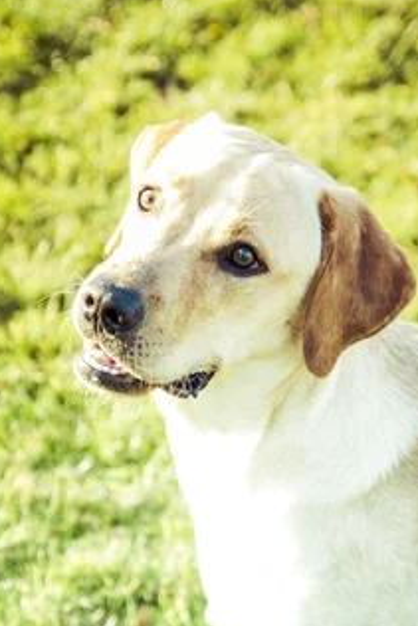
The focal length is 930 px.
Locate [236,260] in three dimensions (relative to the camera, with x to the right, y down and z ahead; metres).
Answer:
(0.07, -0.13, 2.29)

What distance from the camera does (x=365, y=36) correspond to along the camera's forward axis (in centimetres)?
541

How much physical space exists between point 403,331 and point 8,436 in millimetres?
1989

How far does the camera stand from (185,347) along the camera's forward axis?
2.22 m

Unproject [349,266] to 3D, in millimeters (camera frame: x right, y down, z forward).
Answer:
(341, -113, 2262)

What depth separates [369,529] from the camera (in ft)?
7.35

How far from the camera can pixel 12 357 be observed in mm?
4152

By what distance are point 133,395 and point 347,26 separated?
3793 millimetres

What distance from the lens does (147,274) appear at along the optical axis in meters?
2.26

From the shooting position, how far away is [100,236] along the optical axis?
4594mm

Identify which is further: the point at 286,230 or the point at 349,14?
the point at 349,14

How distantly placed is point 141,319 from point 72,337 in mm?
2030

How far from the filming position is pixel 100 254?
452 centimetres

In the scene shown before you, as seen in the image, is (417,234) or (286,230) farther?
(417,234)

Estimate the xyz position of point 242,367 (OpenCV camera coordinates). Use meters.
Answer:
(0.08, 0.13, 2.28)

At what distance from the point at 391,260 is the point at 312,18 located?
364 cm

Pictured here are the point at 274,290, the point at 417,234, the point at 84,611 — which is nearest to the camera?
the point at 274,290

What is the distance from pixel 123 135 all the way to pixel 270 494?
3125mm

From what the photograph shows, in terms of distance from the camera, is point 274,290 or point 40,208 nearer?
point 274,290

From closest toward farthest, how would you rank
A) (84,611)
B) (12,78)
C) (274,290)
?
(274,290) → (84,611) → (12,78)

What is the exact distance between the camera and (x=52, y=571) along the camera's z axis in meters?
3.44

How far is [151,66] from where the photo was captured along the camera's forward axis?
5345mm

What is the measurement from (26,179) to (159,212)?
8.48 feet
